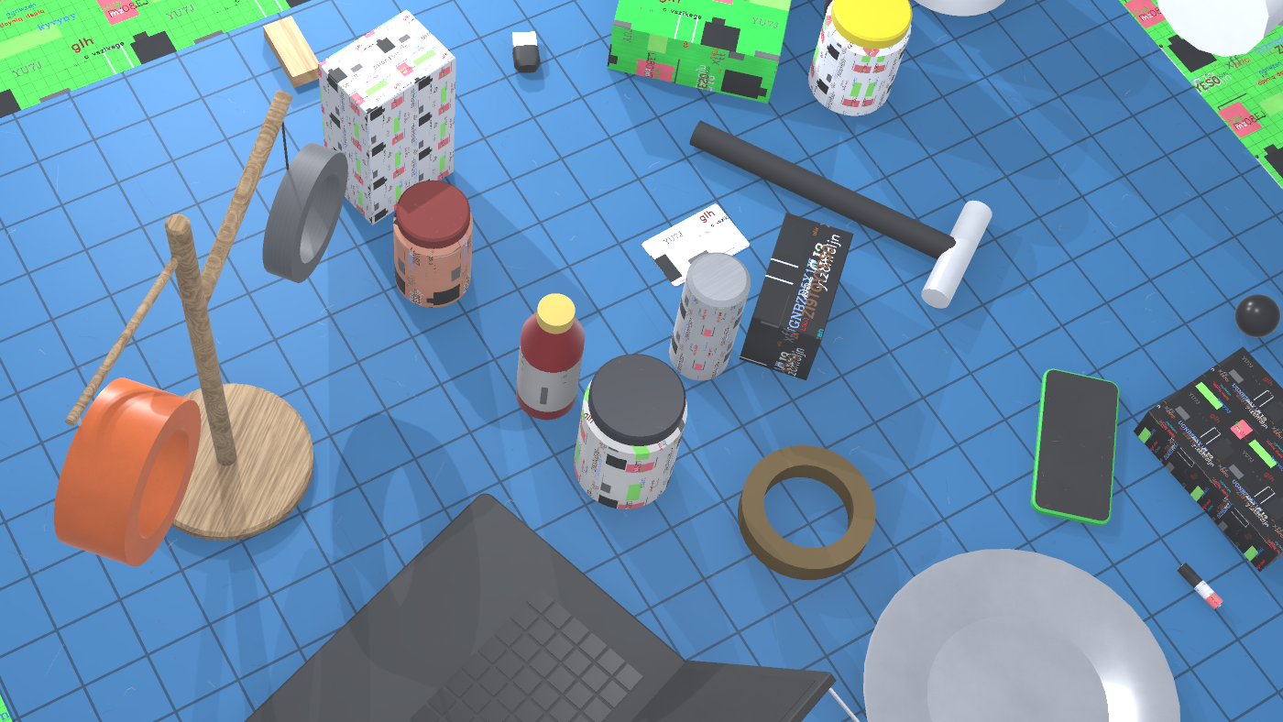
Estimate the camera's range to the jar at (x=433, y=244).
(A) 1.54 metres (B) 0.74 metres
A
From the viewpoint of this shot, is the surface at (x=291, y=457) under 0.7 metres away?
(A) No (B) Yes
A
please estimate depth for the ball at (x=1257, y=315)
(A) 1.67 metres (B) 1.02 metres (C) 2.73 metres (D) 4.47 metres
A
What's the range from the camera to the surface at (x=1046, y=466)?
(A) 0.80 metres (B) 6.49 metres (C) 1.61 metres (D) 3.23 metres
C
What's the z-distance of the surface at (x=599, y=472) from the camera?
(A) 2.46 metres (B) 1.50 metres
B
How far does the ball at (x=1257, y=315) sit from the surface at (x=291, y=457)?
(A) 0.28 metres (B) 0.86 metres (C) 0.49 metres (D) 0.16 metres
B
I'm trying to tell which is farther from the camera, the surface at (x=630, y=225) or the surface at (x=603, y=697).
(A) the surface at (x=630, y=225) (B) the surface at (x=603, y=697)
A
Tell me how far it is between the jar at (x=433, y=244) and the surface at (x=762, y=493).
(A) 0.22 metres (B) 0.53 metres (C) 0.34 metres (D) 0.81 metres
C
